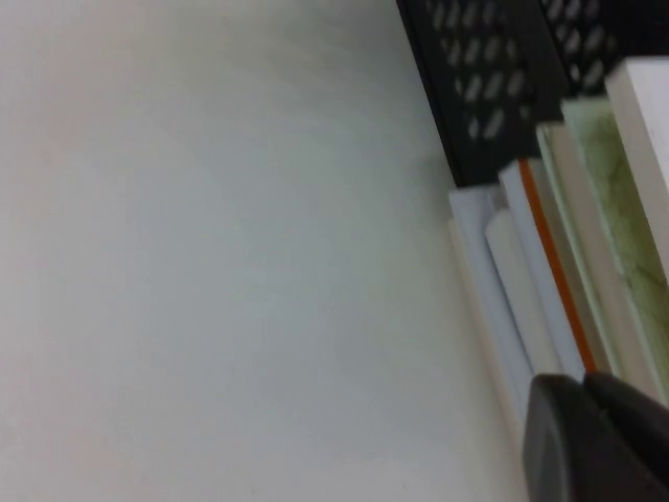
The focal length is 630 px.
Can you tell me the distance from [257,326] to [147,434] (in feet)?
0.228

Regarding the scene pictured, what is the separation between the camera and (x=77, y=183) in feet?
1.010

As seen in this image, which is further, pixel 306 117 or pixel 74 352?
pixel 306 117

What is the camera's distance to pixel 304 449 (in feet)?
0.977

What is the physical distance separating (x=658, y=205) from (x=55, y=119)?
0.271 m

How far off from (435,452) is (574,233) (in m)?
0.129

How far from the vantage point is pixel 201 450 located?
0.286m

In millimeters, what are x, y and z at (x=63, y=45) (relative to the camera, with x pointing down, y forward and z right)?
(-110, 326, -137)

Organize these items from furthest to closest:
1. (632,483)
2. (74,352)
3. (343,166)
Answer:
(343,166), (74,352), (632,483)

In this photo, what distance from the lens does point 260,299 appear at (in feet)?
1.035

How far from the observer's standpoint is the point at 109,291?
297 mm

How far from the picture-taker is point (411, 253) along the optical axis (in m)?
0.347

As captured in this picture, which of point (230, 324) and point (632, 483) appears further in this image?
point (230, 324)

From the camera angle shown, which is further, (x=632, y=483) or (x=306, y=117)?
(x=306, y=117)

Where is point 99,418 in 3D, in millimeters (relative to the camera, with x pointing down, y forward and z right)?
(70, 280, -101)

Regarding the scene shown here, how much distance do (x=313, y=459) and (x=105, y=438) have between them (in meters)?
0.094

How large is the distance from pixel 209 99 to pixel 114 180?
6.9cm

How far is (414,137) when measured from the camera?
1.219ft

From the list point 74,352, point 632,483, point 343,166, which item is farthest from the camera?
point 343,166

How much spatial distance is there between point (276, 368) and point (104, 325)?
0.082 m

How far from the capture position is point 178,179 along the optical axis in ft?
1.058

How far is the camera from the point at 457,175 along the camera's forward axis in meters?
0.365

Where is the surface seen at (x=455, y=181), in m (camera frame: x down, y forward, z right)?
(-0.045, 0.367, 0.072)
